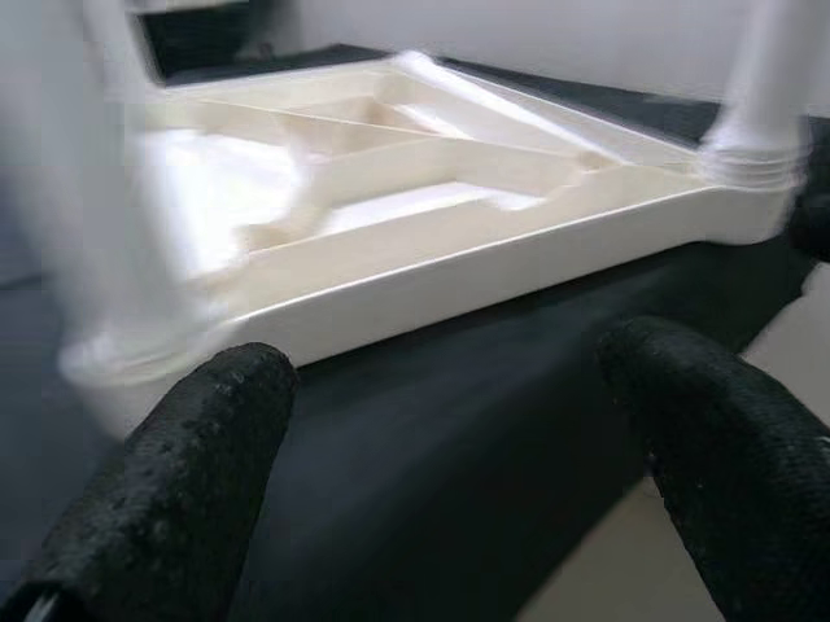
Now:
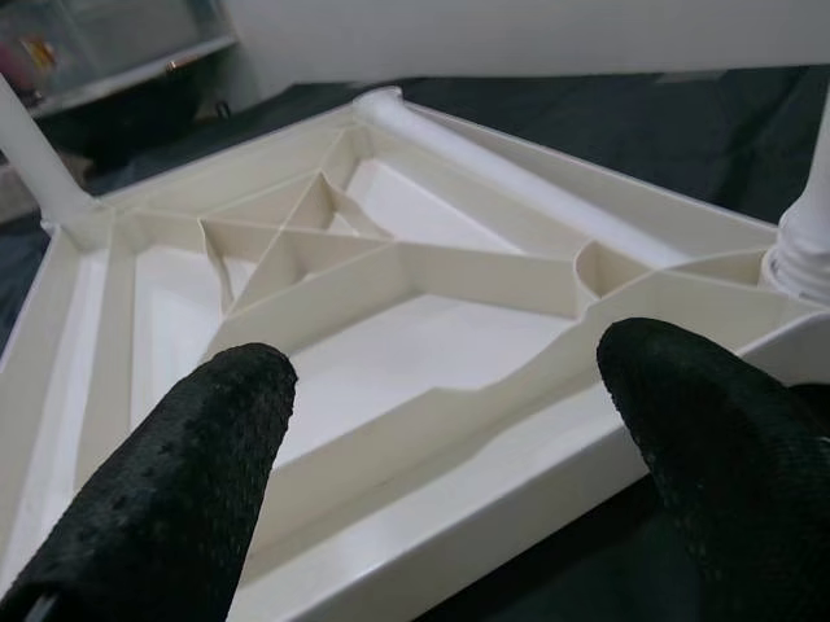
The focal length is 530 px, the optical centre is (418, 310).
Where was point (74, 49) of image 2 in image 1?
out of view
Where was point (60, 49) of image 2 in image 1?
out of view
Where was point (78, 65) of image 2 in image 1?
out of view
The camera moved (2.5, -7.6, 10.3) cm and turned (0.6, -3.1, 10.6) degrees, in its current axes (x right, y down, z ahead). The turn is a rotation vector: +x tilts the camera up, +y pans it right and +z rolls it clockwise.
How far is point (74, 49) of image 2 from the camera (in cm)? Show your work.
In image 1: out of view, so can't triangulate
Estimated depth ~ 91.6 cm
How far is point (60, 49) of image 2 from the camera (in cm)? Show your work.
In image 1: out of view, so can't triangulate
Estimated depth ~ 91.5 cm
